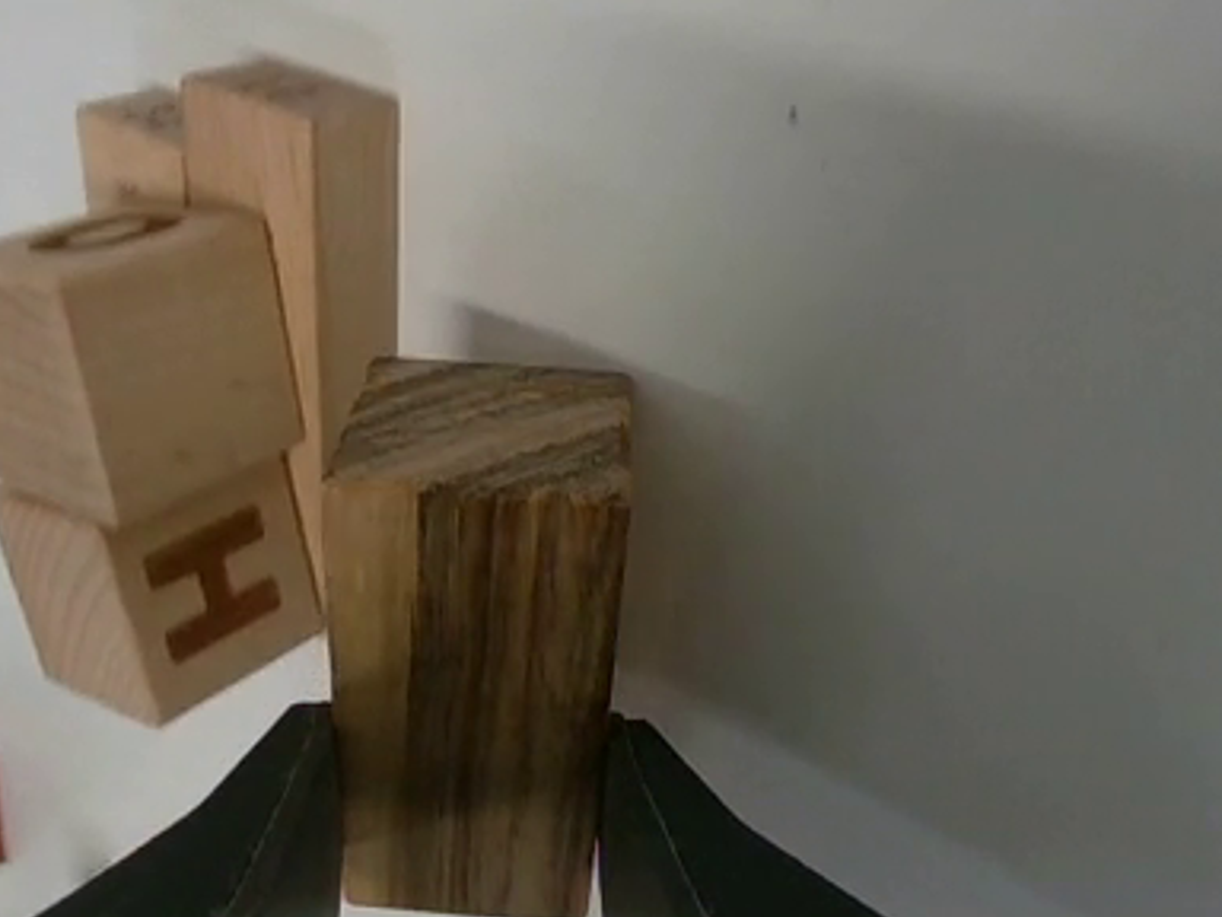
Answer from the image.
<question>Estimate the physical length of the darker grained wood bar at pixel (478,485) from the picture. A rough figure will do.</question>
<answer>Around 65 mm long.</answer>
<question>What would you say the width of the darker grained wood bar at pixel (478,485) is? A rough figure will do.</question>
<answer>Probably around 29 mm.</answer>
